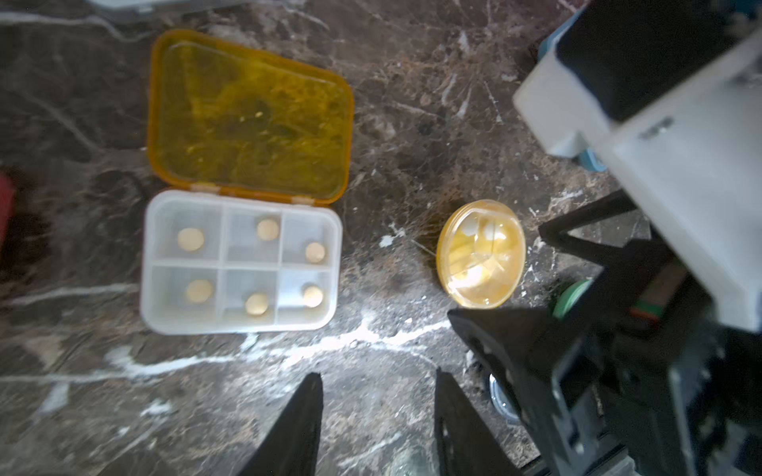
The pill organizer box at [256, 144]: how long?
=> 6 inches.
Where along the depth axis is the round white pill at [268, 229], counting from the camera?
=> 6 inches.
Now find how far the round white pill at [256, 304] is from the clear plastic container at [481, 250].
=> 6 inches.
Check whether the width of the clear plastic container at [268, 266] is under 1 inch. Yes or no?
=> No.
